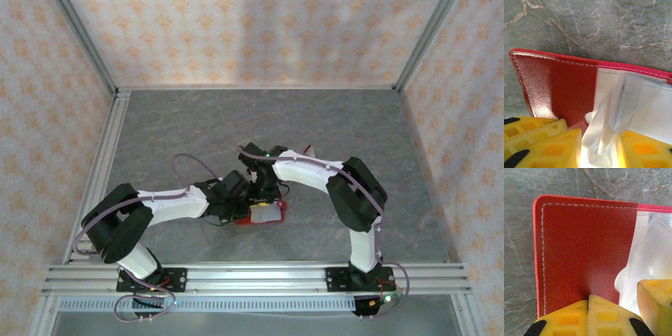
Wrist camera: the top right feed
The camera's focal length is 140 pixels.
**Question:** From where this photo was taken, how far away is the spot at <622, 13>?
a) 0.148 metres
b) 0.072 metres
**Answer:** b) 0.072 metres

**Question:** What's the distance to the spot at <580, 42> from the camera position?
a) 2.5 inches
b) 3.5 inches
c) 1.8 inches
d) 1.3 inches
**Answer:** b) 3.5 inches

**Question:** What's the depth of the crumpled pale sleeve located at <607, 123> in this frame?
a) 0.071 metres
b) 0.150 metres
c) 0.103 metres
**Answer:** c) 0.103 metres

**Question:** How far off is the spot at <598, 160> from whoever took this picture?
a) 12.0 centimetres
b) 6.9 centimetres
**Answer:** a) 12.0 centimetres

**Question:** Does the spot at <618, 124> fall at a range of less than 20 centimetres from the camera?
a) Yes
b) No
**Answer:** a) Yes

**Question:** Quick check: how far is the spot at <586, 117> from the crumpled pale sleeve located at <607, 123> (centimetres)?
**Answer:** 1.8 centimetres

